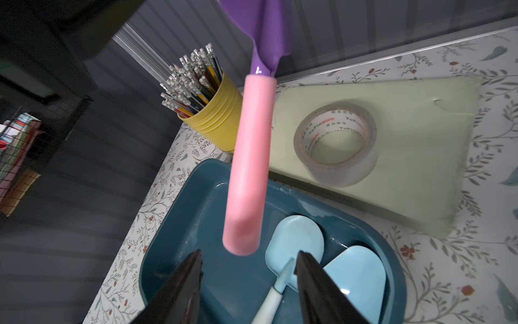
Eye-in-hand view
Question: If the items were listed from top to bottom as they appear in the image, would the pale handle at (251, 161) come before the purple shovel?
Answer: no

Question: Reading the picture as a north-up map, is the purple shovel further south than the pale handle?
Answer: no

